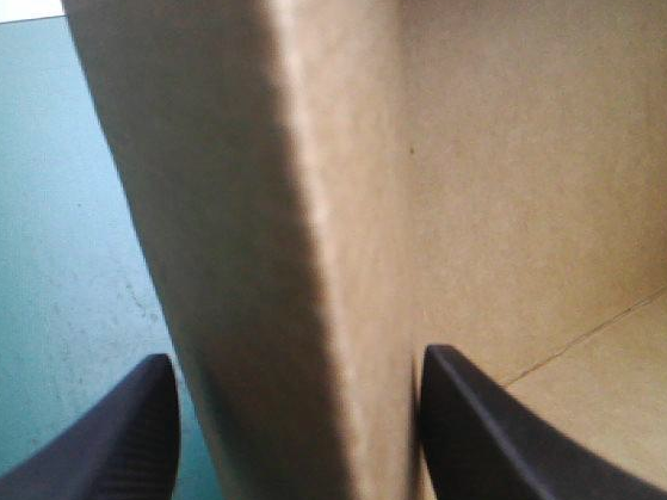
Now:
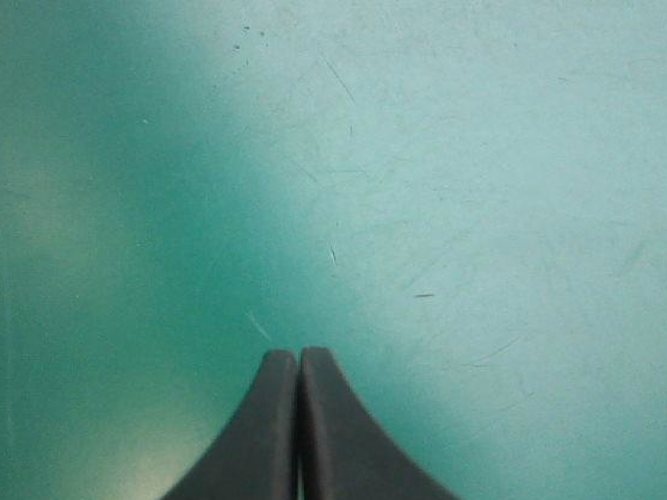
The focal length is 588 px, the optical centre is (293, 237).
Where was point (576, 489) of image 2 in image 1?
out of view
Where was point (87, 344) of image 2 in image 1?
out of view
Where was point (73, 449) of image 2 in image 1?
out of view
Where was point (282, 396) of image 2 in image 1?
on the gripper
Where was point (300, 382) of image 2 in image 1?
on the gripper
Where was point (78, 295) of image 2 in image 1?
out of view
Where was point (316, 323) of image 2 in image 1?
out of view
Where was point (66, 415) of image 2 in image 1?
out of view
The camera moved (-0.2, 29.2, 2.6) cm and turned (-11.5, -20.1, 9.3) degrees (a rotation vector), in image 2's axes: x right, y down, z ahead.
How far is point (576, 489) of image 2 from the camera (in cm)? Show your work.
In image 1: out of view, so can't triangulate
Depth by eye ≈ 26.1 cm
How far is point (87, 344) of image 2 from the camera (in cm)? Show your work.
In image 1: out of view, so can't triangulate
Depth by eye ≈ 31.8 cm
